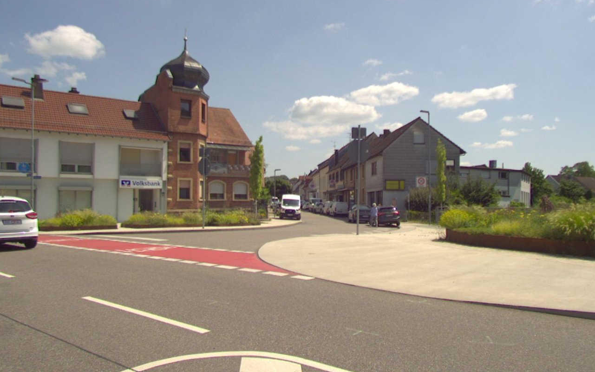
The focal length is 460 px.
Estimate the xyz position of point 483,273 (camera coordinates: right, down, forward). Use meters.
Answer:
(3.44, 1.58, 8.66)

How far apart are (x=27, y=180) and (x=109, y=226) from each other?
989 cm

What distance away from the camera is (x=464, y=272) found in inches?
350

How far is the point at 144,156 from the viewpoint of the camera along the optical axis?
3512cm

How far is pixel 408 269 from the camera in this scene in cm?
926

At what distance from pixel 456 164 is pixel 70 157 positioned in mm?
34076

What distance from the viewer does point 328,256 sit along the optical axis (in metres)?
11.3

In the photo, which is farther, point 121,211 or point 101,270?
point 121,211

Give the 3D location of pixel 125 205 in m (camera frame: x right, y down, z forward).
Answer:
(-12.42, 1.36, 33.06)

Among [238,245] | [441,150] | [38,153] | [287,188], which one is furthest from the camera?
[287,188]

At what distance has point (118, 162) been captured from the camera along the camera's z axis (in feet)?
107

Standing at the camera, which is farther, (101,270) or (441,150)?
(441,150)

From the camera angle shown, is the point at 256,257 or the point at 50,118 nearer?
the point at 256,257

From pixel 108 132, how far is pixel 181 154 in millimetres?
10027

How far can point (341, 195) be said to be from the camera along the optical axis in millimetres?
67081

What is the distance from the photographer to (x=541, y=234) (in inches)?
427

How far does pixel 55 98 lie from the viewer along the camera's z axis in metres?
33.8

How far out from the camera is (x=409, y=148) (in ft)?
149

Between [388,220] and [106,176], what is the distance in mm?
20048

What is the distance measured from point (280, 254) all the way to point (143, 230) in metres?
14.8

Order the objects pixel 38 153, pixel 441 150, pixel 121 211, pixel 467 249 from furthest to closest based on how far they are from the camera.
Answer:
pixel 441 150 → pixel 121 211 → pixel 38 153 → pixel 467 249

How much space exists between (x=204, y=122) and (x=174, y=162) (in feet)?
14.6

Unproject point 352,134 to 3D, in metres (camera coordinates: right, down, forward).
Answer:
(2.16, -1.99, 18.47)
